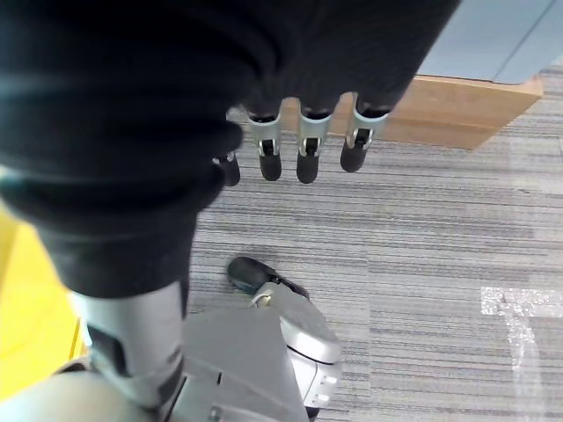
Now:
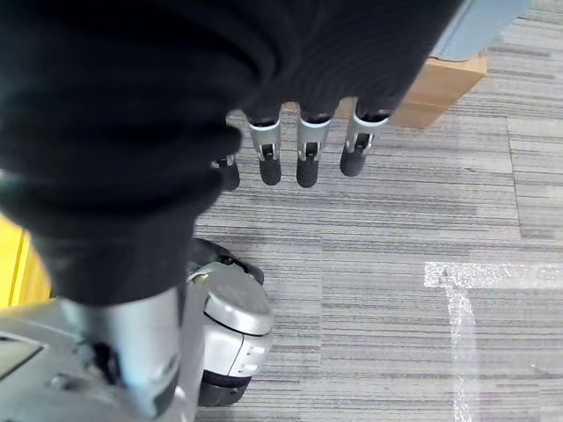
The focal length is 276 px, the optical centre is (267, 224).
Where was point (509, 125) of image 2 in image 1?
[561, 145]
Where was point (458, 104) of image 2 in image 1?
[508, 125]
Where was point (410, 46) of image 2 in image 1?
on the gripper
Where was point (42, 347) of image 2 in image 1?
moved
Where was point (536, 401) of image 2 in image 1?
out of view
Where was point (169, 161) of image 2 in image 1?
on the gripper
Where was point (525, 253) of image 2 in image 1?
out of view
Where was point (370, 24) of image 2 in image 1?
on the gripper
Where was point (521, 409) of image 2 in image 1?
out of view
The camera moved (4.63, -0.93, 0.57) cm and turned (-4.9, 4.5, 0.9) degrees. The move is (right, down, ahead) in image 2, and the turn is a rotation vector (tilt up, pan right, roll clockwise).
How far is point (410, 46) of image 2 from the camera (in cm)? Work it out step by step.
Same point in image 1: it moves with the camera, so can't triangulate
Estimated depth: about 7.8 cm
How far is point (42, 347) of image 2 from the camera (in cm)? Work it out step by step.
Same point in image 1: it moved, so can't triangulate
Estimated depth: about 11.0 cm
